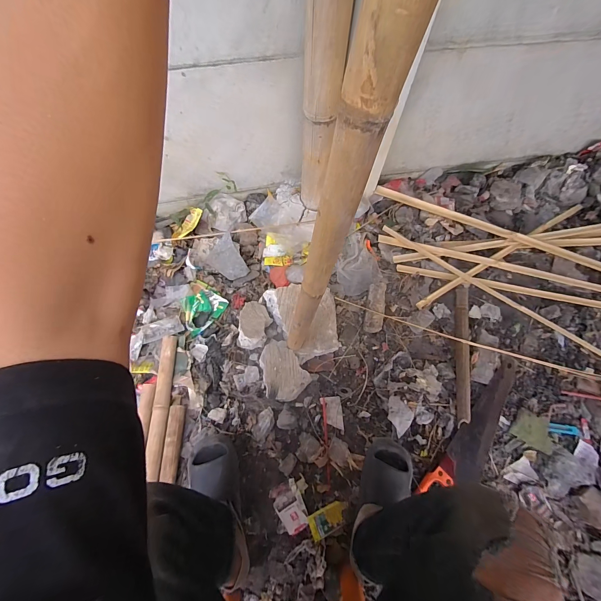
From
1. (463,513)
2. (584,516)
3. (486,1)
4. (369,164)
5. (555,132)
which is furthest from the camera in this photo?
(555,132)

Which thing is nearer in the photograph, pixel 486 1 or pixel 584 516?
pixel 486 1

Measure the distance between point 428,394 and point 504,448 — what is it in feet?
0.798

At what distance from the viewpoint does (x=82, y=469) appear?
0.429 ft

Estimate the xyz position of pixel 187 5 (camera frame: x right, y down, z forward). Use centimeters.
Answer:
(-22.2, -58.1, 56.6)

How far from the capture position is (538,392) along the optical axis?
850mm

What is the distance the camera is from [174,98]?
0.701 m

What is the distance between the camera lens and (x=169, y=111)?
726 mm

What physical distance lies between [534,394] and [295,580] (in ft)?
2.669

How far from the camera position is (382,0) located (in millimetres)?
175

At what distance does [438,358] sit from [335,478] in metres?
0.450

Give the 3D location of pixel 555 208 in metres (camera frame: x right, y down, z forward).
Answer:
(0.966, -0.347, 1.091)

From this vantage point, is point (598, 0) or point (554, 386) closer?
point (598, 0)

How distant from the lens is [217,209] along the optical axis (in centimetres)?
101.3

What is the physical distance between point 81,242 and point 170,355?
761 mm

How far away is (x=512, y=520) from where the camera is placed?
31.2 cm

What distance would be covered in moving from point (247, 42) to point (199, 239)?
1.862 feet

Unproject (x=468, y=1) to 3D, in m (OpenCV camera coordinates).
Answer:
(0.369, -0.654, 0.630)

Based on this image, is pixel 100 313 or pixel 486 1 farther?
pixel 486 1

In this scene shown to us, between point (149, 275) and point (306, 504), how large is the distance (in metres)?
0.810

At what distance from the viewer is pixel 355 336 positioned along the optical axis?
0.881m

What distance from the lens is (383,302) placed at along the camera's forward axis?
2.878 ft

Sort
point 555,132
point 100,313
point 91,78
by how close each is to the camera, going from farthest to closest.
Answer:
point 555,132 → point 100,313 → point 91,78
